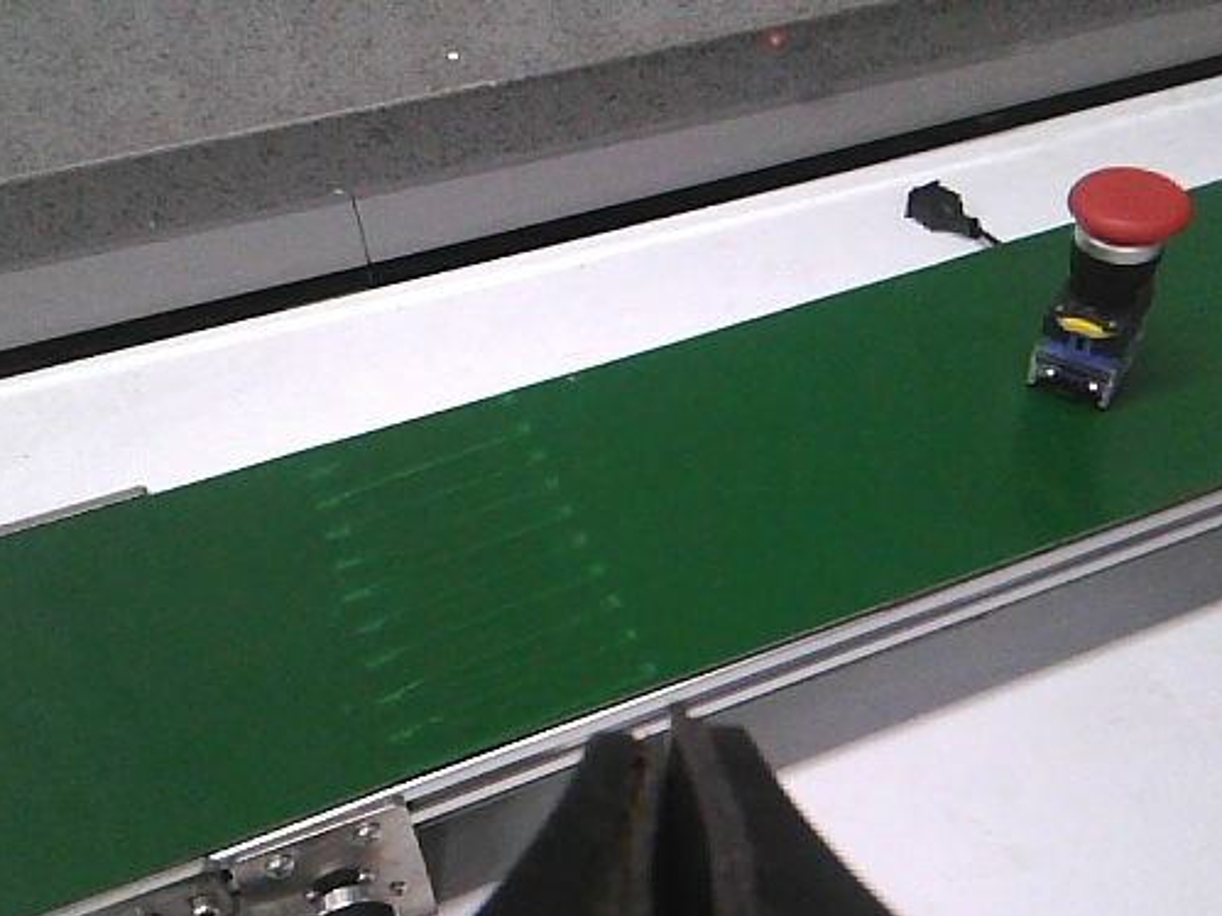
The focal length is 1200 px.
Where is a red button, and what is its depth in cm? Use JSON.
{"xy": [1125, 206], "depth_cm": 37.1}
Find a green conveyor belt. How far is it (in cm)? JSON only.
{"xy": [165, 674], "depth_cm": 36.8}
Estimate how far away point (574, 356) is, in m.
0.57
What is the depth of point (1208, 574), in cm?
46.2
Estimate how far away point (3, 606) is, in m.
0.39
